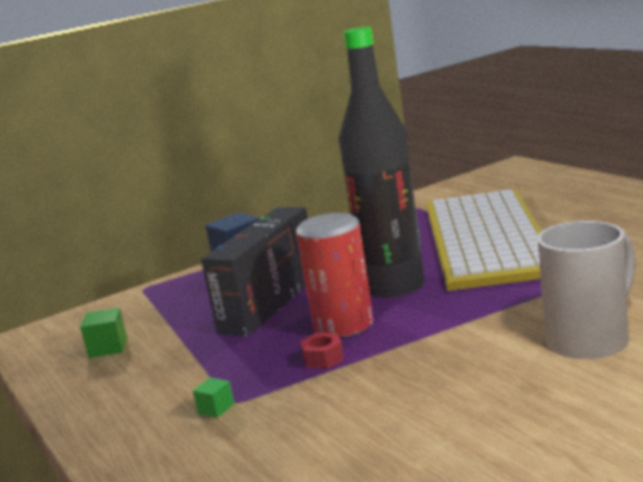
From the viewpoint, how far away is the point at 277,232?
1.053 m

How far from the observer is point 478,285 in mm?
1030

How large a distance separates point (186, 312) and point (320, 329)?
0.210m

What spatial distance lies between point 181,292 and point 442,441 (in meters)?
0.507

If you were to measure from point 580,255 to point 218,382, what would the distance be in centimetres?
35.3

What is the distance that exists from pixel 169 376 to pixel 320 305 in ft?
0.575

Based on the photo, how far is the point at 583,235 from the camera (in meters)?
0.877

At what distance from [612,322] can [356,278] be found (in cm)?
25.8

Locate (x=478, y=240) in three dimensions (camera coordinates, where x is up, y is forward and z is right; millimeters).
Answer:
(1, 1126, 194)

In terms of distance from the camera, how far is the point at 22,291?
1.460m

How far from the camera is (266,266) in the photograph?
103.4 centimetres

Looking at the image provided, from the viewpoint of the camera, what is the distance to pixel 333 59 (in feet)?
5.469

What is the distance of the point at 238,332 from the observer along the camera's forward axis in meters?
1.007

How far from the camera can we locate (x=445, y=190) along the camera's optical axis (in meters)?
1.393

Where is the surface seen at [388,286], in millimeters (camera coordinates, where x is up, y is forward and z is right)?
(-52, 1040, 77)

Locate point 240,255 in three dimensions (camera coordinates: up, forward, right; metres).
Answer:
(-0.016, 0.986, -0.089)

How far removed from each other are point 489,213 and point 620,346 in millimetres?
392

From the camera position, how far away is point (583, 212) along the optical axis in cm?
121.0
